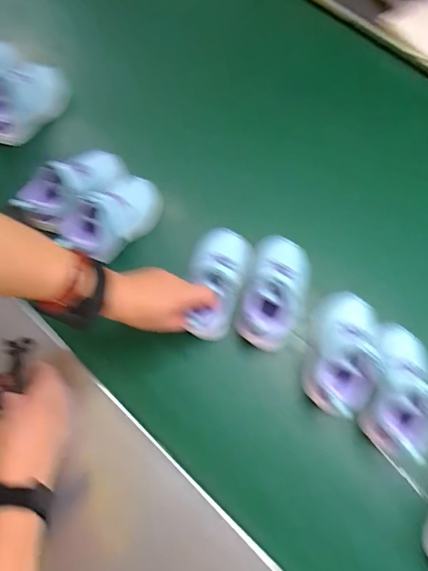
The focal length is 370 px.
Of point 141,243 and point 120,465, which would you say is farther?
point 141,243

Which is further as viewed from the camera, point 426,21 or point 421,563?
point 426,21

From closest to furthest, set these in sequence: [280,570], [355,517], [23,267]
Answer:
[23,267] → [280,570] → [355,517]

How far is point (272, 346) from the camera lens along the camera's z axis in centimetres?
50.1

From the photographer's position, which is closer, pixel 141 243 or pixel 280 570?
pixel 280 570

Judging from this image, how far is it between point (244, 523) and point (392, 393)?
23.6 centimetres

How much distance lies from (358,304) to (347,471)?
0.216 metres

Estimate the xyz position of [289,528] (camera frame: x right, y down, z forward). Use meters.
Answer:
(0.090, 0.288, 0.441)

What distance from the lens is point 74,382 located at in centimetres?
44.2

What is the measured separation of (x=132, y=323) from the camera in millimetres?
421

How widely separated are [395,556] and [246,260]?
1.337 feet

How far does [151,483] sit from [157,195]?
14.96 inches

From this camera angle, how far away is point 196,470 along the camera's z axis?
0.454 meters

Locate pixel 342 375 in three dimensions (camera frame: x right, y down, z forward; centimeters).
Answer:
(16.3, 11.4, 47.1)

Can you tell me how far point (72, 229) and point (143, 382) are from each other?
242 mm

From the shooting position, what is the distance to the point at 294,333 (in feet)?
1.673

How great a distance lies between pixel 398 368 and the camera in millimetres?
449

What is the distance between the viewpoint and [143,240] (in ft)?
2.286

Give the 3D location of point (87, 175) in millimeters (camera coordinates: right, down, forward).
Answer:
(-186, -161, 547)

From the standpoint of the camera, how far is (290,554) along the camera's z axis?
0.427m

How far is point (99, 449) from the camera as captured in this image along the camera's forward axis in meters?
0.449

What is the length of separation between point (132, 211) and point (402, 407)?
43.6cm

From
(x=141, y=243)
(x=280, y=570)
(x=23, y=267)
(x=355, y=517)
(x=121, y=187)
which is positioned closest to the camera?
(x=23, y=267)
